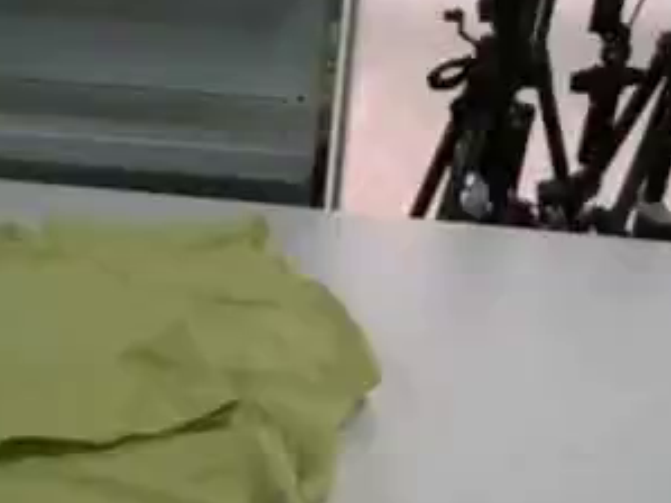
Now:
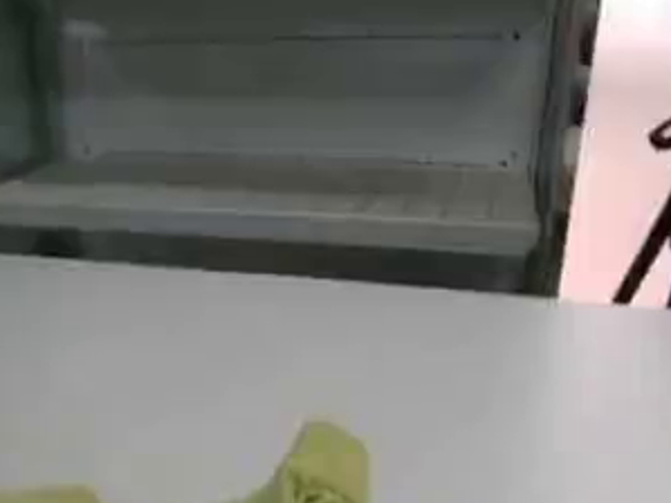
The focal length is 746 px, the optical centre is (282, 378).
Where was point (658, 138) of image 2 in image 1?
[436, 79]
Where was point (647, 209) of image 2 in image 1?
[429, 147]
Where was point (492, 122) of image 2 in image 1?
[288, 57]
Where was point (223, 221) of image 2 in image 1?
[12, 143]
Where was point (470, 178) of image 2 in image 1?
[266, 111]
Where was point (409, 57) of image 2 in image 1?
out of view
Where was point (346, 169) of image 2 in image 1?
[148, 97]
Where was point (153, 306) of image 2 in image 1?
out of view
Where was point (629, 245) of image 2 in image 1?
[415, 181]
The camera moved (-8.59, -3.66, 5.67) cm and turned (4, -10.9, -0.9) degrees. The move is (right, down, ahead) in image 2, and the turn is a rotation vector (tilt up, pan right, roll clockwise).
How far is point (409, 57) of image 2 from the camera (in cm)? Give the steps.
Same point in image 1: out of view, so can't triangulate
Depth: about 122.2 cm
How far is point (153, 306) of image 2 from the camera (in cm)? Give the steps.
Same point in image 1: out of view, so can't triangulate
Depth: about 52.8 cm
